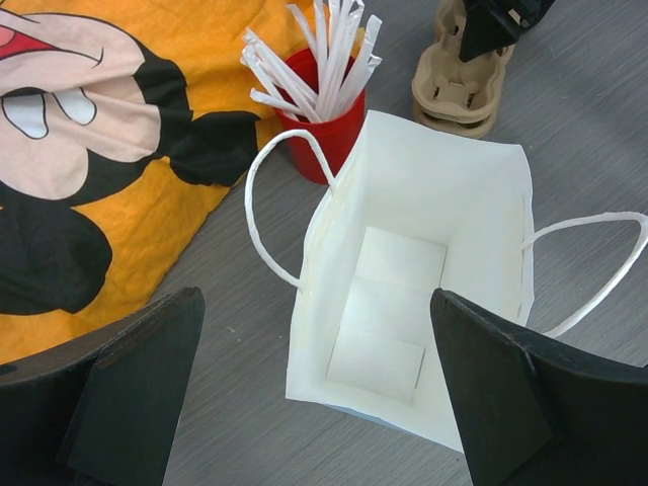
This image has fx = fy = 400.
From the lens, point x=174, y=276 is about 55.6 cm away.
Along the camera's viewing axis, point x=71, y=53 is 38.3 cm out.
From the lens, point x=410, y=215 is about 45.9 cm away.
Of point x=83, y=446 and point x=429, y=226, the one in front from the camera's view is point x=83, y=446.
